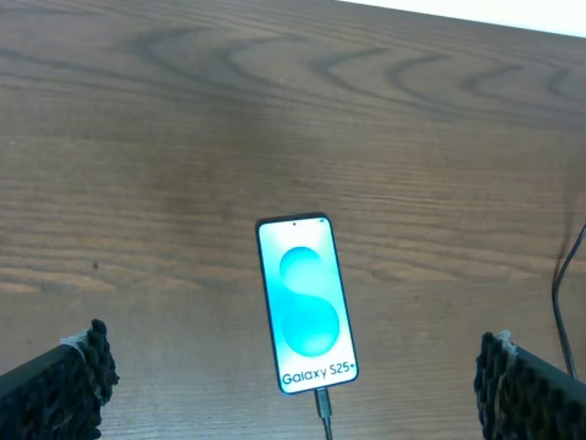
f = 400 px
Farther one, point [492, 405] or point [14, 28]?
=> Point [14, 28]
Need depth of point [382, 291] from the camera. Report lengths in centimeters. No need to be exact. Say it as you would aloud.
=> Forty centimetres
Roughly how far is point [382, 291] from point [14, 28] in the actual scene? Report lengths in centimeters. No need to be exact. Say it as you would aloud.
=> Forty-five centimetres
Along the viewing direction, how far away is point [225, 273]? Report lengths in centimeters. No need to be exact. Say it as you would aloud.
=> Thirty-seven centimetres
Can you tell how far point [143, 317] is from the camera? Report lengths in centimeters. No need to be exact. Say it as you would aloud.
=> Thirty-four centimetres
